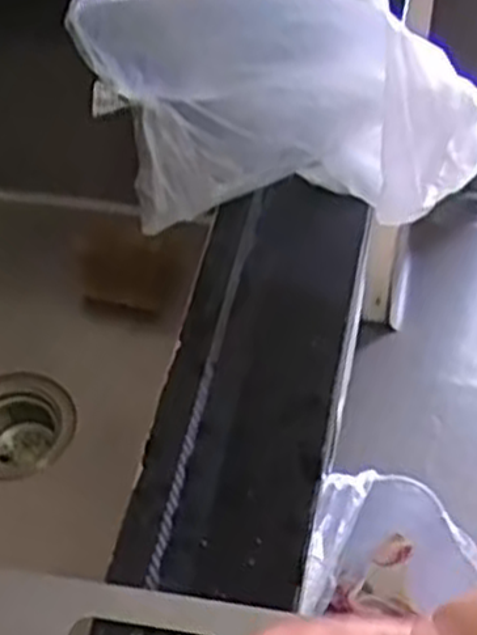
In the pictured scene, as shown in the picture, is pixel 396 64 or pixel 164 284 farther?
pixel 164 284

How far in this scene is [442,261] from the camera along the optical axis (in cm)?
154.6

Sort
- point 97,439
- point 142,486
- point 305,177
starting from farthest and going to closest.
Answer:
point 97,439 → point 305,177 → point 142,486

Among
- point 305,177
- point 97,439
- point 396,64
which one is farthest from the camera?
point 97,439

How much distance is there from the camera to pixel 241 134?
2.304 feet

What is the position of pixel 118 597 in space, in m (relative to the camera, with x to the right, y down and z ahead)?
(-0.067, 0.156, 0.528)

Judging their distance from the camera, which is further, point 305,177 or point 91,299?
point 91,299

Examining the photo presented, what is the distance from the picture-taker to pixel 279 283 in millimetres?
679

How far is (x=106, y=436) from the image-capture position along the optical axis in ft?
2.71

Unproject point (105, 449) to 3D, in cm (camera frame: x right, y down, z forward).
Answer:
(-11.5, 11.5, 83.3)

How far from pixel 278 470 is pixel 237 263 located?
0.16m

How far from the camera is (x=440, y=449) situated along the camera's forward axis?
1.40m

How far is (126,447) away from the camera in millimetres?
825

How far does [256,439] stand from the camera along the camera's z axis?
1.986ft

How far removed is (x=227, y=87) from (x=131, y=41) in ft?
0.23

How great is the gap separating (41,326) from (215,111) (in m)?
0.32

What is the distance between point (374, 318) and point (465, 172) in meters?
0.83

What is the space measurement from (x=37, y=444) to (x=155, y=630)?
1.226ft

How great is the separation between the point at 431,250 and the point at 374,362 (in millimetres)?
228

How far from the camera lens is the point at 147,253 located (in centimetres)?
89.0

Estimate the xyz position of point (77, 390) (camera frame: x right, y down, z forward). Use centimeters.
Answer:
(-14.0, 6.5, 84.5)

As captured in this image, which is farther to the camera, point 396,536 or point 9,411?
point 9,411

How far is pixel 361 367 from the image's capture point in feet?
4.68
